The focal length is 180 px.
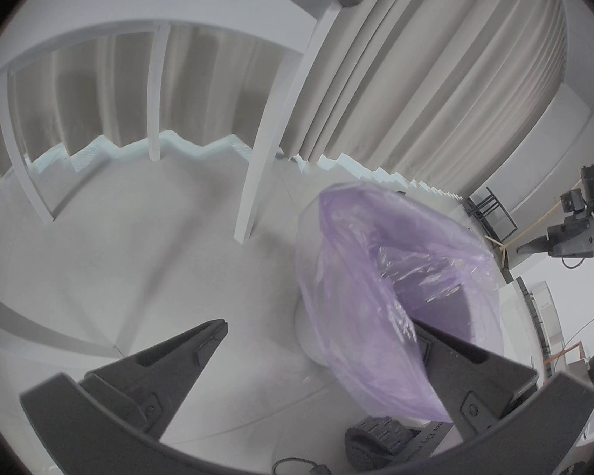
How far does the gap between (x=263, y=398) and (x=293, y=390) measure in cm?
5.4

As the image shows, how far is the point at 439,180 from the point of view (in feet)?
4.15

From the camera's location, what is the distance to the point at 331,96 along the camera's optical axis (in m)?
0.47

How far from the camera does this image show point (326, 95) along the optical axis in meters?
0.47

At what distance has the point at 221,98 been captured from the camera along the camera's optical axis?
417 millimetres

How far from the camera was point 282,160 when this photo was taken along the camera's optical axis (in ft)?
2.16

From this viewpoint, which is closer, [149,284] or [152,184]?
[149,284]

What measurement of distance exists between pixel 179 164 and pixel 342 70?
1.823ft

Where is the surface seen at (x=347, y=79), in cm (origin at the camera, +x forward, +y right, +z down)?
(42.3, 15.0, -47.8)

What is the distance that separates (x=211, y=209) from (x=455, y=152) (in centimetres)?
163.6

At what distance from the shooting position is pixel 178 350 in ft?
0.19

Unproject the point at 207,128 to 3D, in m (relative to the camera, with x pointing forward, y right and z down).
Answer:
(0.451, -0.266, -0.317)

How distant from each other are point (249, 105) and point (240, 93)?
5.2cm

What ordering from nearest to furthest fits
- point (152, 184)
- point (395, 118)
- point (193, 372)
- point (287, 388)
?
1. point (193, 372)
2. point (287, 388)
3. point (152, 184)
4. point (395, 118)

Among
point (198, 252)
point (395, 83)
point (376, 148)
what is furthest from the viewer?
point (376, 148)

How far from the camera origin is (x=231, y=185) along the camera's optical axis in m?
0.48

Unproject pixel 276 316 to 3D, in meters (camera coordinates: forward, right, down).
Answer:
(0.331, -0.040, 0.150)

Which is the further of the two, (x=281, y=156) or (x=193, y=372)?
(x=281, y=156)

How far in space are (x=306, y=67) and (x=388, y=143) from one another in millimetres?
775

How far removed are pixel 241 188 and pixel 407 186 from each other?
1105mm

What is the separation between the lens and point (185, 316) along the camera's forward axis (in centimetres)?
26.8

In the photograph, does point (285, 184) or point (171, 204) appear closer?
point (171, 204)

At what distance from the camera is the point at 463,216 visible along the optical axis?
5.097ft
